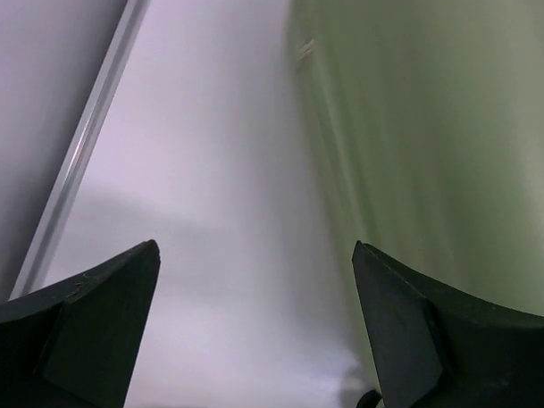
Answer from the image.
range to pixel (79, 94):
0.376 m
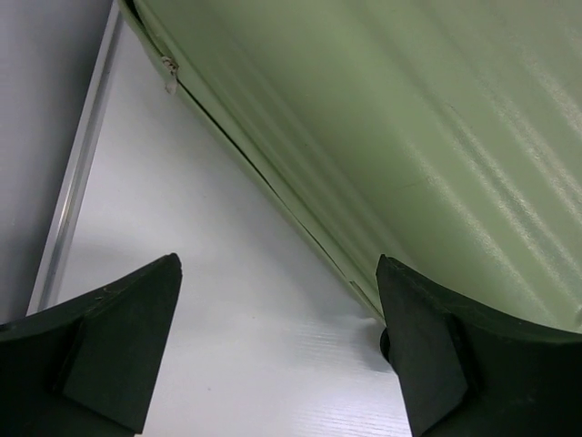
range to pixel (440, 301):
0.092 m
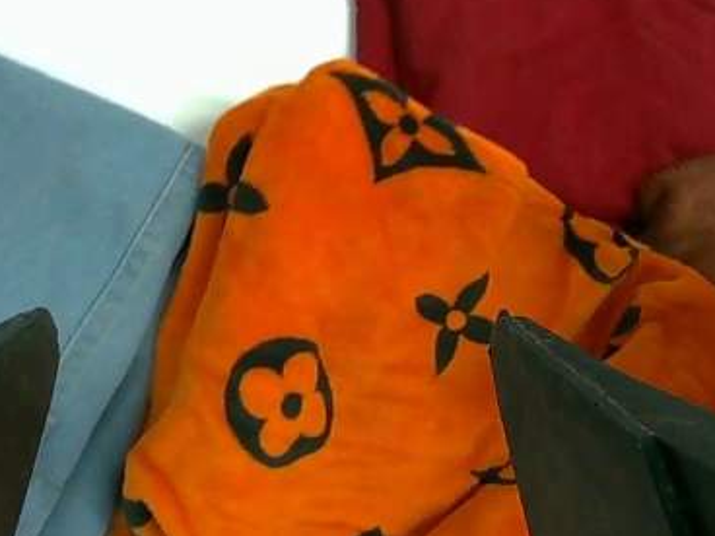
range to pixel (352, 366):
0.334 m
